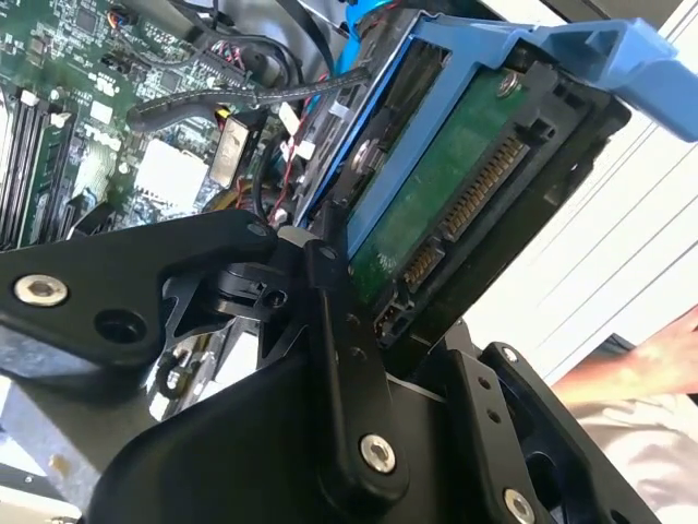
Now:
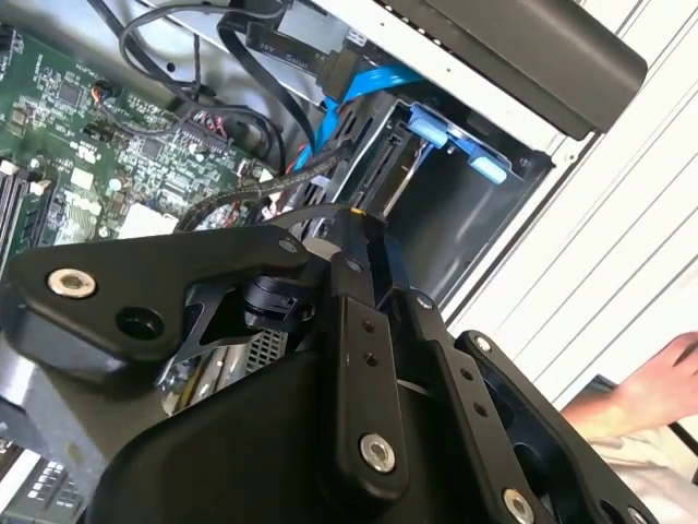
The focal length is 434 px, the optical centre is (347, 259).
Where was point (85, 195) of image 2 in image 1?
[105, 130]
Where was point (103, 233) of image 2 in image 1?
[123, 169]
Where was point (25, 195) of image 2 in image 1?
[46, 127]
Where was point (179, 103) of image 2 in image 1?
[197, 33]
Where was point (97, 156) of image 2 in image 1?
[116, 89]
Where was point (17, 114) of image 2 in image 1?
[36, 42]
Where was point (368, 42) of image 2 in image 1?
out of view
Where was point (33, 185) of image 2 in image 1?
[53, 116]
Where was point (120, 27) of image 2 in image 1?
out of view
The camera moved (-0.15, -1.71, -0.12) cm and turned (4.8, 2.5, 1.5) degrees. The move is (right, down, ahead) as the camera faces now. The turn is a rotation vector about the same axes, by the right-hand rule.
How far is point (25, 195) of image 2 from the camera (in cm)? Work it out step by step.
Match in image 1: (46, 127)
Lens distortion: small
Without the rotation = (46, 127) rotated by (-4.8, -2.5, -1.5) degrees = (21, 170)
Parallax in y = 170 − 195 = -25 px
Pixels from centre = 170 − 259 = -89 px
Depth = (focal length × move down − pixels from centre × move ahead) / parallax = (434 × (-1.71) − (-89) × (-0.12)) / (-25) = (-742.14 − 10.68) / (-25) = -752.82 / (-25) = 30.1 cm
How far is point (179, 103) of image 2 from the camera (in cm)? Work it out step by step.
Match in image 1: (197, 33)
Lens distortion: small
Without the rotation = (197, 33) rotated by (-4.8, -2.5, -1.5) degrees = (176, 78)
Parallax in y = 78 − 103 = -25 px
Pixels from centre = 78 − 259 = -181 px
Depth = (focal length × move down − pixels from centre × move ahead) / parallax = (434 × (-1.71) − (-181) × (-0.12)) / (-25) = (-742.14 − 21.72) / (-25) = -763.86 / (-25) = 30.6 cm
